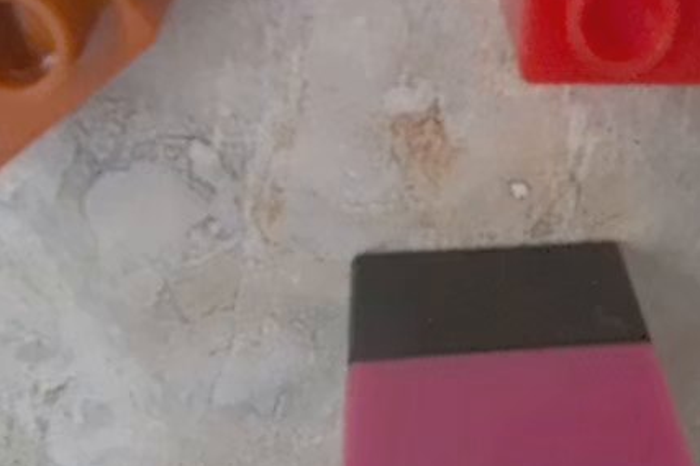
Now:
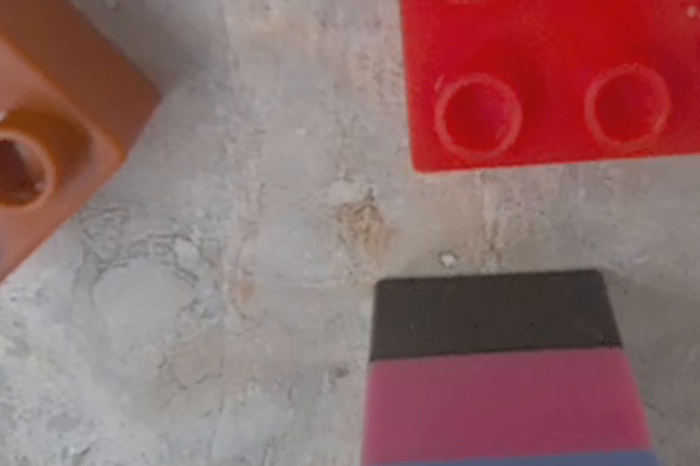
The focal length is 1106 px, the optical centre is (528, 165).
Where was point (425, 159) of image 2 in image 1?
[542, 67]
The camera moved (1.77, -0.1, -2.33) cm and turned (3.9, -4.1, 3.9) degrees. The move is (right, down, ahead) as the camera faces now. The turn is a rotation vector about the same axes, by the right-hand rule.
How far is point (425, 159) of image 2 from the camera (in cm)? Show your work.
Same point in image 1: (542, 67)
Lens distortion: small
With the camera's turn undone = (542, 67) rotated by (-3.9, 4.1, -3.9) degrees = (617, 139)
Parallax in x = 617 - 425 = 192 px
Pixels from centre = 617 - 528 = 89 px
Depth = (focal length * move right - pixels from centre * move ahead) / parallax = (1106 * 1.77 - 89 * (-2.33)) / 192 = (1957.62 - (-207.37)) / 192 = 2164.99 / 192 = 11.3 cm
